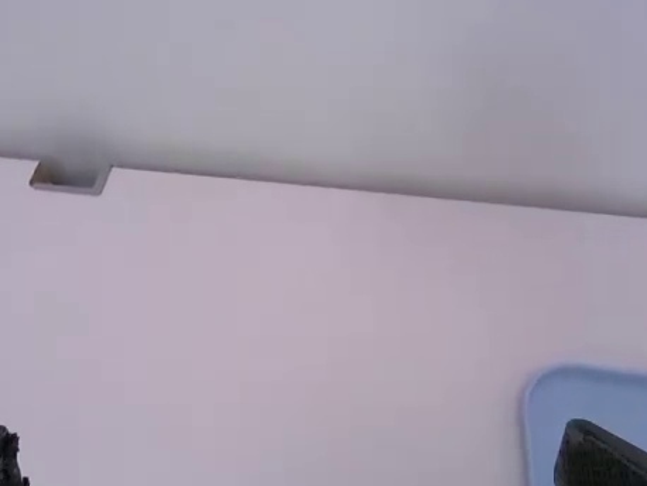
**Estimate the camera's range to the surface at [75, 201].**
44.1 centimetres

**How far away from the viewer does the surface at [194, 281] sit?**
40.5 centimetres

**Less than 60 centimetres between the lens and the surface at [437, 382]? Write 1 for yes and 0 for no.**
1

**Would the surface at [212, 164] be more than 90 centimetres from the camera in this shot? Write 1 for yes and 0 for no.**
0

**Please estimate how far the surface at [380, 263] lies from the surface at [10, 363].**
27.1 centimetres

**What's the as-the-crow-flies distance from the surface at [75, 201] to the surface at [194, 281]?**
13.0 centimetres

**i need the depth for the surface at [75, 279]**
39.9 centimetres

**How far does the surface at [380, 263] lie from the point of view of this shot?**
42.3 centimetres

